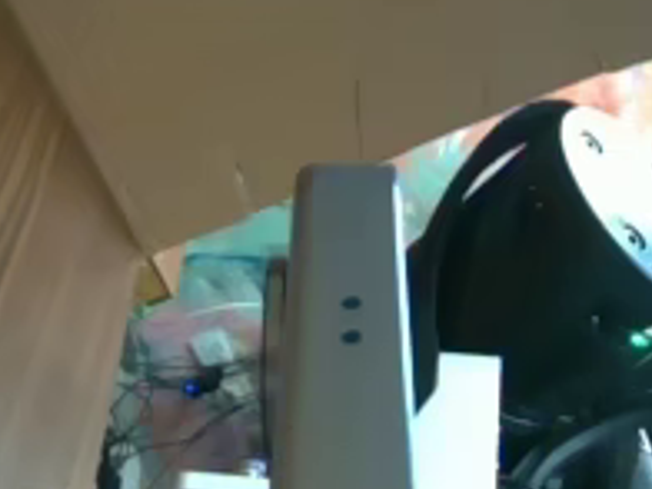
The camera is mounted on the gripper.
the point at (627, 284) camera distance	22.9 centimeters.
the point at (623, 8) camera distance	89.4 centimeters.
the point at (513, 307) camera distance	24.3 centimeters.
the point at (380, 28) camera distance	89.3 centimeters.
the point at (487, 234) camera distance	25.0 centimeters.
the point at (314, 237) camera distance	10.4 centimeters.
